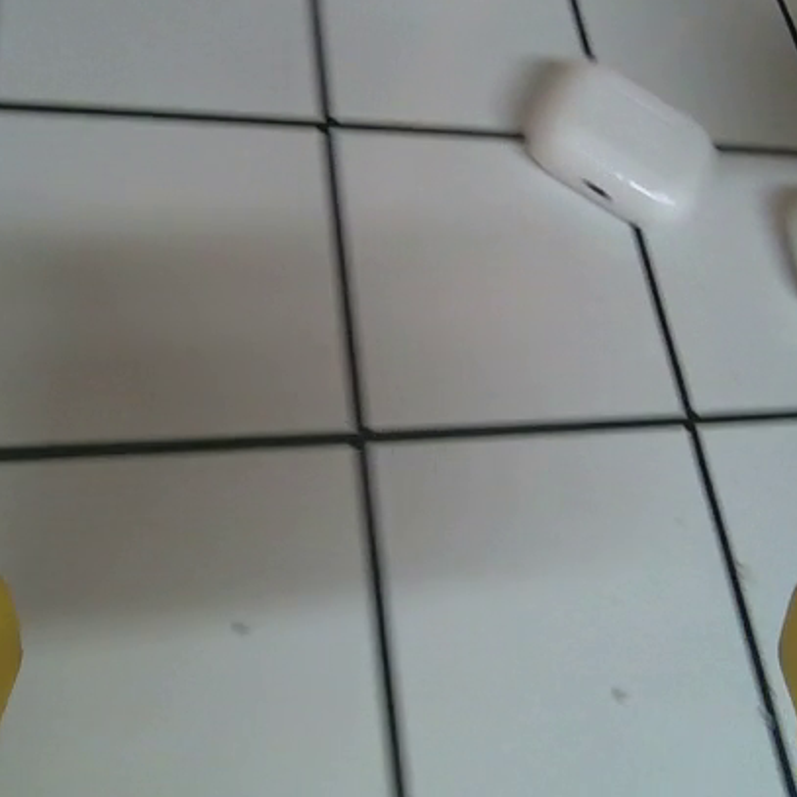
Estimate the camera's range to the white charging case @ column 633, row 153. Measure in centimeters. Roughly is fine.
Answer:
~24 cm.
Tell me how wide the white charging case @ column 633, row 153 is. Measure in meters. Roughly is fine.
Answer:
~0.04 m.
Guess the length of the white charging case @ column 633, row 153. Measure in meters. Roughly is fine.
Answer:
~0.06 m.
